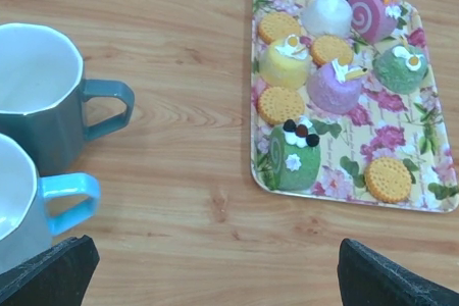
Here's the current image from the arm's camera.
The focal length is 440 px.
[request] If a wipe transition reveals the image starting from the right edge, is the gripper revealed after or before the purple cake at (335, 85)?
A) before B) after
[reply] B)
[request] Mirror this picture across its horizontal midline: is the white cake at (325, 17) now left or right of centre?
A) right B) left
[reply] A)
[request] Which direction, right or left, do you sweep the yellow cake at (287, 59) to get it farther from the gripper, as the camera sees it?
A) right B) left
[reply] A)
